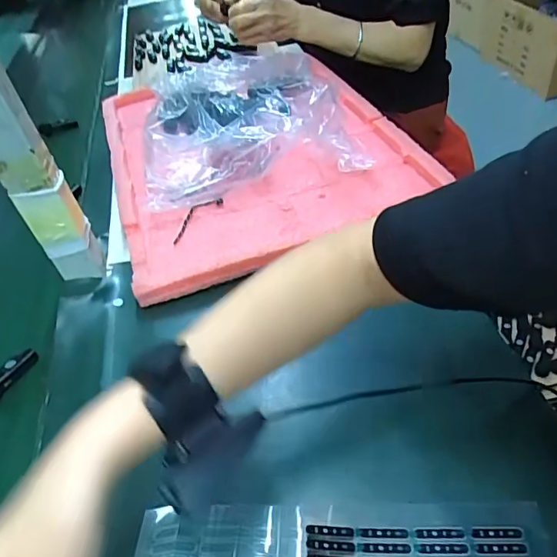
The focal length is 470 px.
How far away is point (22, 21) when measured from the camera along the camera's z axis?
1737 mm

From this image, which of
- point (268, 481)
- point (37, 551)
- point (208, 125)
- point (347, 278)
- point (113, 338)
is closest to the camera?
point (37, 551)

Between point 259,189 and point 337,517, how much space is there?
37.5 centimetres

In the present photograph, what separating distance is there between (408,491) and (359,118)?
19.93 inches

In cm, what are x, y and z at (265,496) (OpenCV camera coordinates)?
(-0.9, 15.6, 33.7)

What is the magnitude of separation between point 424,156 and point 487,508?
1.308ft

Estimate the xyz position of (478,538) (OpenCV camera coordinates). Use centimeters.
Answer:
(13.2, 17.1, 31.0)

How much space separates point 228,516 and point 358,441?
0.374 ft

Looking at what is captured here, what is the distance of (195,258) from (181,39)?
77.4 centimetres

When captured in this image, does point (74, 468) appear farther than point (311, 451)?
No

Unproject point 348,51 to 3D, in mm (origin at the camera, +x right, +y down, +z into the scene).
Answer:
(127, -409, 846)

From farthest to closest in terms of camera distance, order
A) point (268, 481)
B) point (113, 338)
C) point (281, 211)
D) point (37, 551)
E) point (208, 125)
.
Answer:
point (208, 125) → point (281, 211) → point (113, 338) → point (268, 481) → point (37, 551)

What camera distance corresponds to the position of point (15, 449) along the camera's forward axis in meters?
0.389

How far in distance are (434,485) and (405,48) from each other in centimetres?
74.7

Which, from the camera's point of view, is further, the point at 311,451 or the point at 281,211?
the point at 281,211

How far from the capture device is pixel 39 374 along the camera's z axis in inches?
17.71

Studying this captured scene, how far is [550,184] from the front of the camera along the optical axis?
0.740ft

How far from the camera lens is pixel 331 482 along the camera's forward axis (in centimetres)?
34.7

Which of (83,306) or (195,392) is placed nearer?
(195,392)

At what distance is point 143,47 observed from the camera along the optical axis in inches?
41.99

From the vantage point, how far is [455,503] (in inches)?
12.88

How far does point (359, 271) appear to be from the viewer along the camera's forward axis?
0.292m

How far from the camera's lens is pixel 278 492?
0.340m
